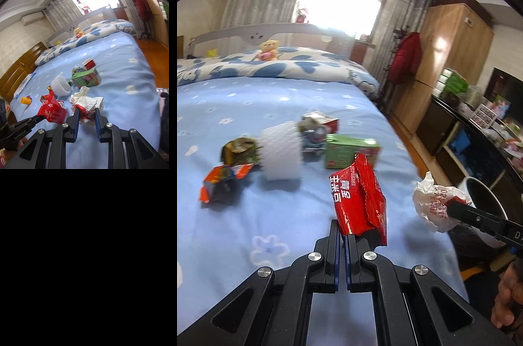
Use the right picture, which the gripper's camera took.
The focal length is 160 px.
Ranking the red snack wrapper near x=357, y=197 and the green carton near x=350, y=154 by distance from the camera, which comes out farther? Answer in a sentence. Ranking the red snack wrapper near x=357, y=197 and the green carton near x=350, y=154 by depth, the farther comes out as the green carton.
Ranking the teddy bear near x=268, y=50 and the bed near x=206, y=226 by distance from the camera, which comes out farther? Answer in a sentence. Ranking the teddy bear near x=268, y=50 and the bed near x=206, y=226 by depth, the farther comes out as the teddy bear.
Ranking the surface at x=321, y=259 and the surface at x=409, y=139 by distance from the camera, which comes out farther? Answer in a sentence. Ranking the surface at x=321, y=259 and the surface at x=409, y=139 by depth, the farther comes out as the surface at x=409, y=139.
